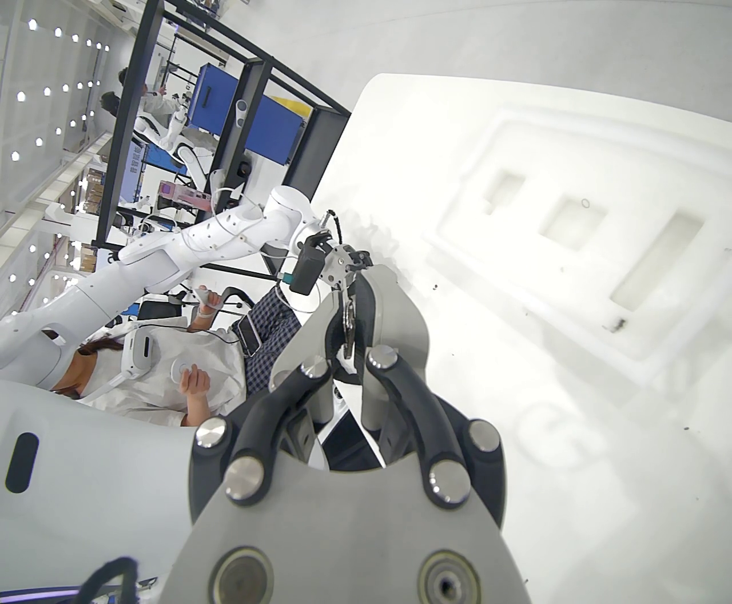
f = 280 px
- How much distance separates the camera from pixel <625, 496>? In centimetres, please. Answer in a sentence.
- The camera is separated from pixel <625, 496> by 23.4 cm.
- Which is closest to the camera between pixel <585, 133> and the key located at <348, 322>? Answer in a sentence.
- Of the two, pixel <585, 133> and the key located at <348, 322>, the one nearest the camera is the key located at <348, 322>.
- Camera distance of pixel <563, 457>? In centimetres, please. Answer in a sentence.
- Measured from the camera, pixel <563, 457> is 27.9 cm away.
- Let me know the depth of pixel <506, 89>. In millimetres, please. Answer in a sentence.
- The camera is separated from pixel <506, 89> by 372 mm.
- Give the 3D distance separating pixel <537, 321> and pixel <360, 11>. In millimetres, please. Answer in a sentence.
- The actual distance between pixel <537, 321> and pixel <360, 11> is close to 2593 mm.
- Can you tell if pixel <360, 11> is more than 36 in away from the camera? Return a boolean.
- true
